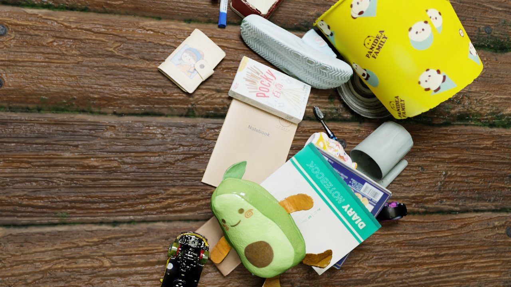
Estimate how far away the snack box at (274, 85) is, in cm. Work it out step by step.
Opposite edges: (235, 74), (306, 104)
Real size ≈ 15.7 cm
Apparent size = √((306 - 235)² + (104 - 74)²) = 77 px
Focal length ≈ 370 px
Distance from the camera = focal length × real size / apparent size = 370 × 15.7 / 77 = 75.4 cm
